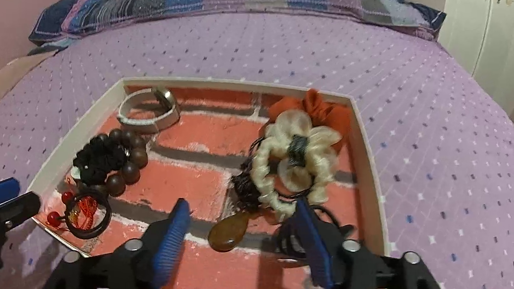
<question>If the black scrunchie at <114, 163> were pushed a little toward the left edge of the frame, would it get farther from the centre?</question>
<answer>Yes</answer>
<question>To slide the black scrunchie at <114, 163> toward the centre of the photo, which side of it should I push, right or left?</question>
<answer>Left</answer>
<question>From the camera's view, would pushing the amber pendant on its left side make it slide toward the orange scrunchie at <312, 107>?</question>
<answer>Yes</answer>
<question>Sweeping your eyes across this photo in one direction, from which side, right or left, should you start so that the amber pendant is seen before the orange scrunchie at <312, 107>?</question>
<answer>Left</answer>
